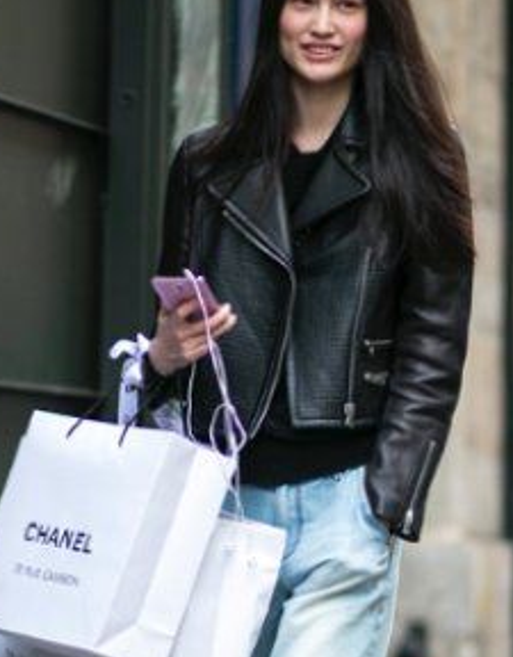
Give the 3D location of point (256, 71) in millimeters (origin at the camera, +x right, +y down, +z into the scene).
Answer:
(0, -461, 8284)

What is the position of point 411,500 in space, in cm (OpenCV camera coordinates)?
(27, 30, 792)

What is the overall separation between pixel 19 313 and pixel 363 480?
10.9 ft

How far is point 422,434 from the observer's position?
7973 millimetres

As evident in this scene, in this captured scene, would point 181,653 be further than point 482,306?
No

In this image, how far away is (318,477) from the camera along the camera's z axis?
26.4 feet

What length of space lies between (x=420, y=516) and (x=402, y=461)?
0.13 meters

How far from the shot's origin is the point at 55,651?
7.83 m

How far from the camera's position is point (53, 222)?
454 inches

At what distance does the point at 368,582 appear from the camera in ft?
26.2

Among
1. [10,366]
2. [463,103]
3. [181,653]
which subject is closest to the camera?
[181,653]

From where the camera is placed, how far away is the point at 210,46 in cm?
1255

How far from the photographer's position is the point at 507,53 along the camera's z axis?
60.3 ft

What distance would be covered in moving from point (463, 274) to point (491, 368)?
9781 mm

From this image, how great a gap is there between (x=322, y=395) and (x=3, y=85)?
321cm

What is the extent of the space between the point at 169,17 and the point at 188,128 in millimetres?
332

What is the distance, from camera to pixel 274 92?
8255 mm

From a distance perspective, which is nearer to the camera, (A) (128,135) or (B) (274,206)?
(B) (274,206)

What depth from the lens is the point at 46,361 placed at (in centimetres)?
1149

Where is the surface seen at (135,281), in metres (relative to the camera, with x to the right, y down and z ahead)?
(-0.31, -0.12, 11.81)

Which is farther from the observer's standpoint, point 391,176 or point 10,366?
point 10,366

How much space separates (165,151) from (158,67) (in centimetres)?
22

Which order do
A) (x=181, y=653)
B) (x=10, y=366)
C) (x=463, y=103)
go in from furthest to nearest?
(x=463, y=103) → (x=10, y=366) → (x=181, y=653)
